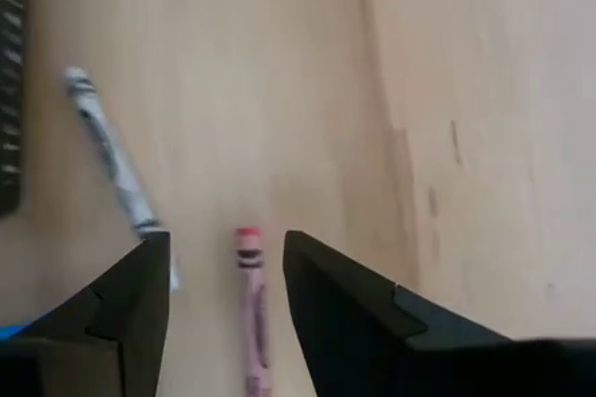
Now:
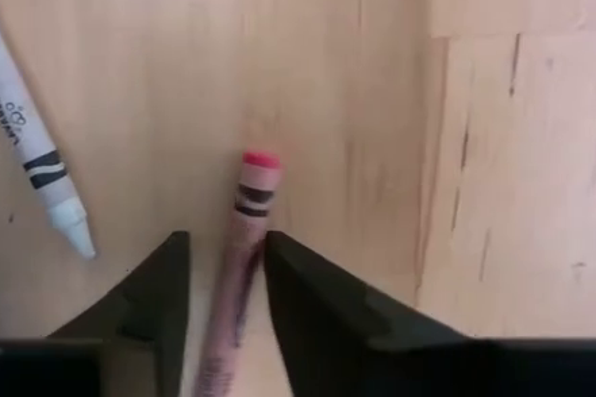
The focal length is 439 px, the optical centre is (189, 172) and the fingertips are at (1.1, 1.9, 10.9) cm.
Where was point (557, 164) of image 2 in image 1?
[508, 209]
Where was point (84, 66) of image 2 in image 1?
[172, 166]
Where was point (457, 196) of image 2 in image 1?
[435, 237]
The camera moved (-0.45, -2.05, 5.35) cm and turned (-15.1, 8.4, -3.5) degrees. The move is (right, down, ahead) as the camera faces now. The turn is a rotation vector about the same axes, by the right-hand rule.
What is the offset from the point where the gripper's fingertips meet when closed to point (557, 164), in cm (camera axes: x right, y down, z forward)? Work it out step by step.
Same point in image 1: (508, 209)
Lens distortion: small
Without the rotation = (508, 209) rotated by (15.1, -8.4, 3.5) degrees = (421, 110)
Parallax in x = 421 - 557 = -136 px
Pixels from centre = 421 - 189 = 232 px
Depth = (focal length * move right - pixels from centre * move ahead) / parallax = (439 * (-0.45) - 232 * 5.35) / (-136) = (-197.55 - 1241.2) / (-136) = -1438.75 / (-136) = 10.6 cm
Right of the camera = (x - centre x) * depth / focal length = (557 - 189) * 10.6 / 439 = 8.9 cm
Down from the camera = (y - centre y) * depth / focal length = (164 - 172) * 10.6 / 439 = -0.2 cm
Offset = (right, down, depth) - fingertips = (8.9, -0.2, 10.6) - (1.1, 1.9, 10.9) = (7.8, -2.1, -0.3) cm
Between the fingers? no
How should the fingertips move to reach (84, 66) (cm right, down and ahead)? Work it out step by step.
Same point in image 1: (172, 166)
Lens distortion: small
Without the rotation = (172, 166) rotated by (15.1, -8.4, 3.5) degrees = (108, 43)
Parallax in x = 108 - 84 = 24 px
Pixels from centre = 108 - 189 = -81 px
Depth = (focal length * move right - pixels from centre * move ahead) / parallax = (439 * (-0.45) - (-81) * 5.35) / 24 = (-197.55 - (-433.35)) / 24 = 235.8 / 24 = 9.8 cm
Right of the camera = (x - centre x) * depth / focal length = (84 - 189) * 9.8 / 439 = -2.3 cm
Down from the camera = (y - centre y) * depth / focal length = (66 - 172) * 9.8 / 439 = -2.4 cm
Offset = (right, down, depth) - fingertips = (-2.3, -2.4, 9.8) - (1.1, 1.9, 10.9) = (-3.4, -4.3, -1.1) cm
Between the fingers? no
